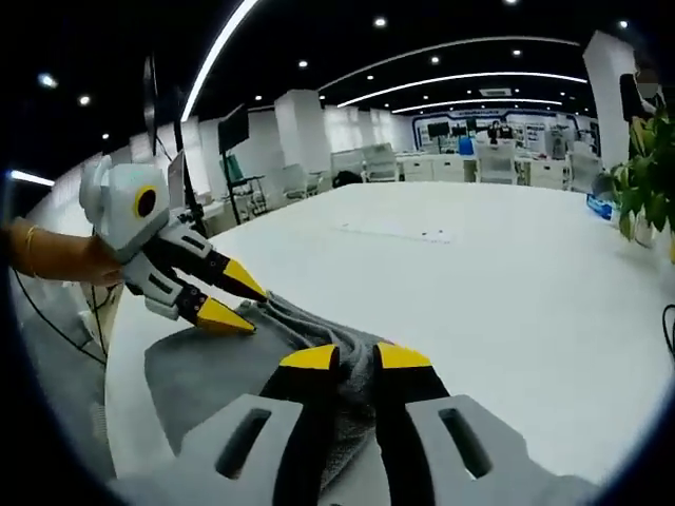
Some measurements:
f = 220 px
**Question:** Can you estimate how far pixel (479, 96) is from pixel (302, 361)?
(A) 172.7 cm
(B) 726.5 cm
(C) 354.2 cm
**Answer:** (B) 726.5 cm

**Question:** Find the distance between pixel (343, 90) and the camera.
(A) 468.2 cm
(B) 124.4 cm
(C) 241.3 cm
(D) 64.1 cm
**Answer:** (A) 468.2 cm

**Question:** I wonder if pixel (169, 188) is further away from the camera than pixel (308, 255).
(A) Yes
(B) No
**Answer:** (A) Yes

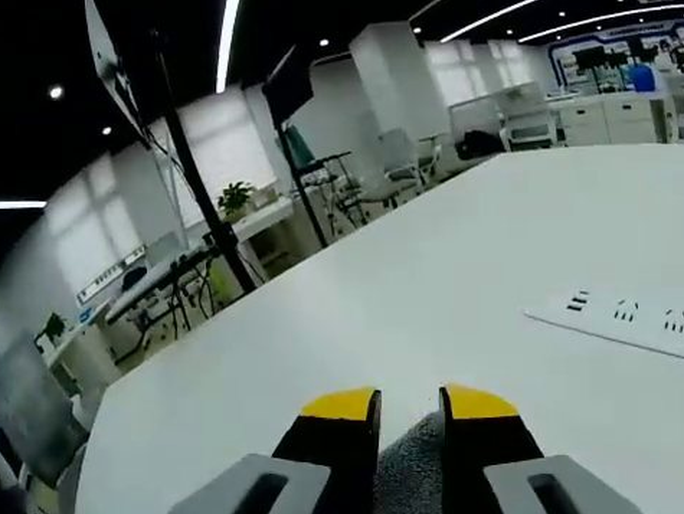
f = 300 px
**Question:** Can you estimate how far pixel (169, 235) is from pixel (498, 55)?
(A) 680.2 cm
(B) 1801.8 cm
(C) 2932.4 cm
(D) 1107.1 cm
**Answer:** (A) 680.2 cm

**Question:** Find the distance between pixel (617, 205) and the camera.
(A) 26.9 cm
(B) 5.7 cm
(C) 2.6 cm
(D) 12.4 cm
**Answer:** (A) 26.9 cm

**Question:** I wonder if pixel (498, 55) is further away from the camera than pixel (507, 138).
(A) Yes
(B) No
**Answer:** (A) Yes

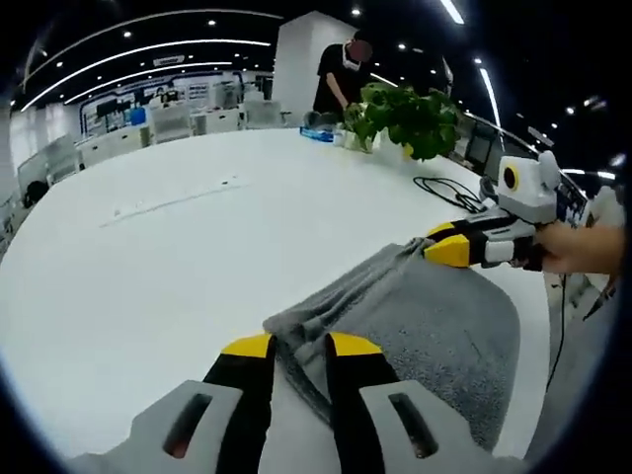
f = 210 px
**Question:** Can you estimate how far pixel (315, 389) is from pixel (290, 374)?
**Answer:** 2.0 cm

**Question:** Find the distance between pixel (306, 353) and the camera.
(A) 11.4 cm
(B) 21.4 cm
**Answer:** (A) 11.4 cm

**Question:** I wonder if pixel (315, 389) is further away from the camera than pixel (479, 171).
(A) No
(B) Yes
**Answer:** (A) No

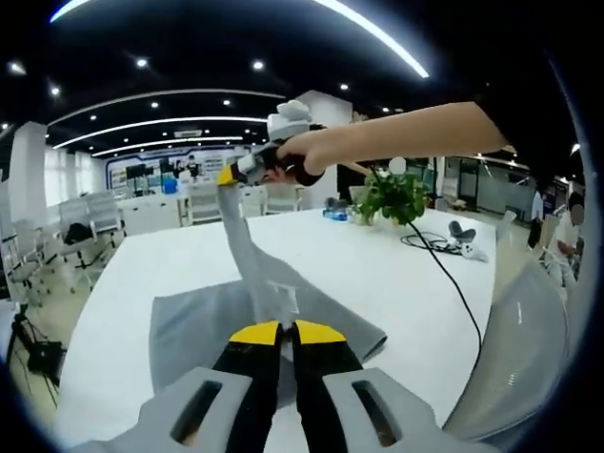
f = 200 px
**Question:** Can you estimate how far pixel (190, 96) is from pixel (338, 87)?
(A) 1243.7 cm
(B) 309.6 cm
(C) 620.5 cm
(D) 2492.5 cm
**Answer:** (B) 309.6 cm

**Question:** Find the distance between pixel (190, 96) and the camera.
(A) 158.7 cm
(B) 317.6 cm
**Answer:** (B) 317.6 cm

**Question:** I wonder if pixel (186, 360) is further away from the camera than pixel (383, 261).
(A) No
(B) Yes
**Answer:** (A) No

